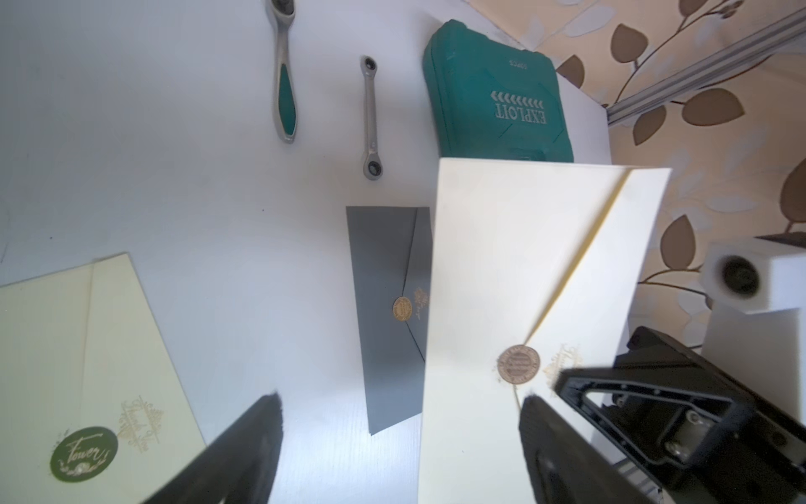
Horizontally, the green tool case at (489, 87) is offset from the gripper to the right.
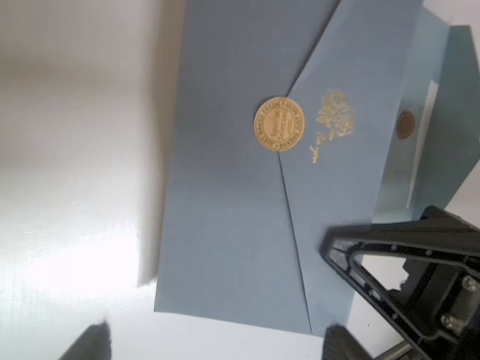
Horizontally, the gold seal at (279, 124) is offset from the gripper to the right.
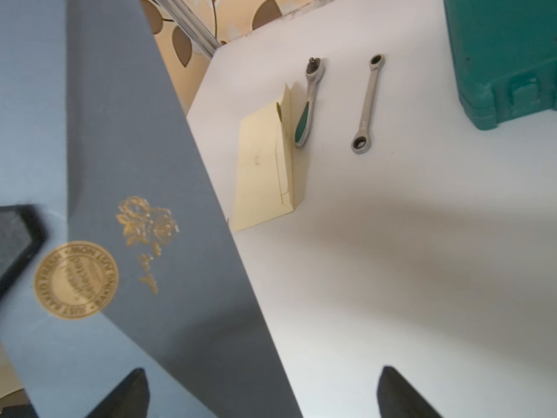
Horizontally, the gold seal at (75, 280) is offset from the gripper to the left.
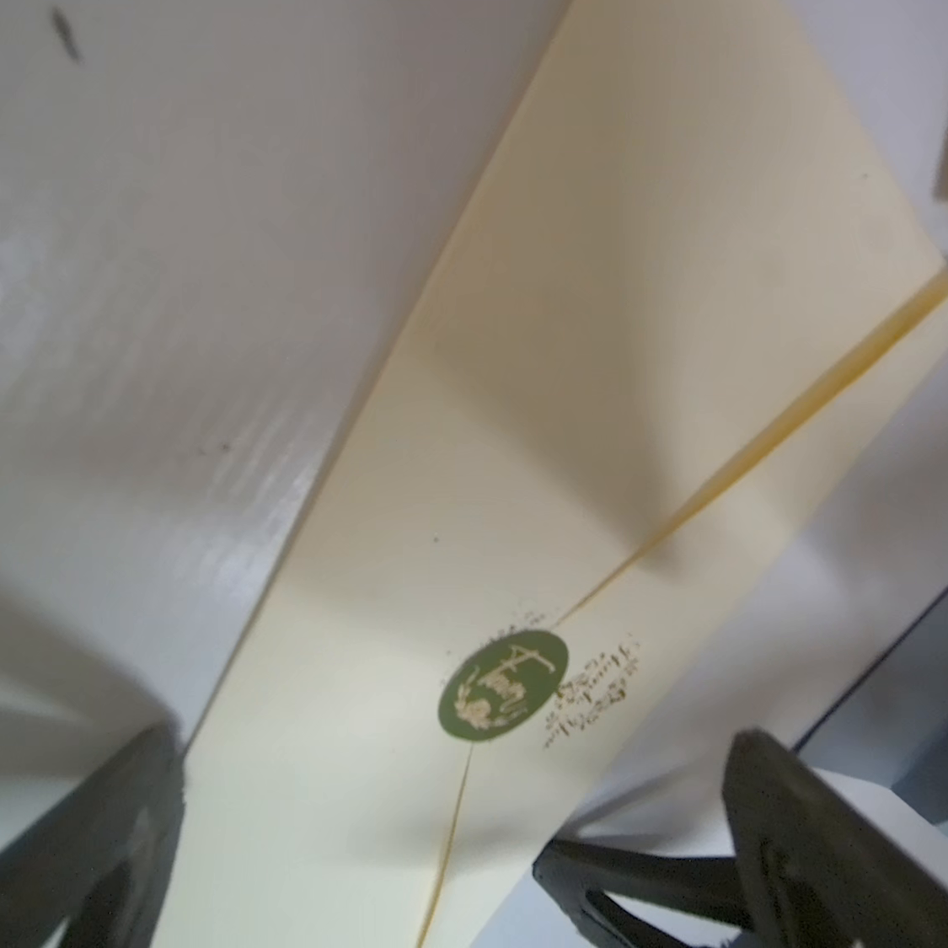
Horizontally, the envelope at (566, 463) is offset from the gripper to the right.
